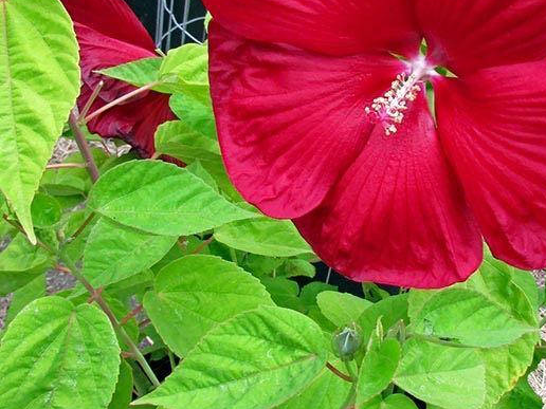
camera-to-green leaf seen at 244,366 distance: 71.2 cm.
the point at 485,206 depth from viewpoint: 66.6 cm.
camera range to the red hibiscus flower seen at 414,66: 71.7 cm.
